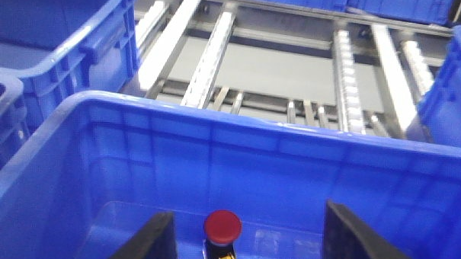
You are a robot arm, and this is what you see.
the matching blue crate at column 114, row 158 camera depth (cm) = 41.9
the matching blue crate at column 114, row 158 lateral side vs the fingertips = left
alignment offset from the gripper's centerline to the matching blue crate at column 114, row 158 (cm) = left: 14.4, then down: 10.2
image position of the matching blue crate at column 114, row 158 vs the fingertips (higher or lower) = higher
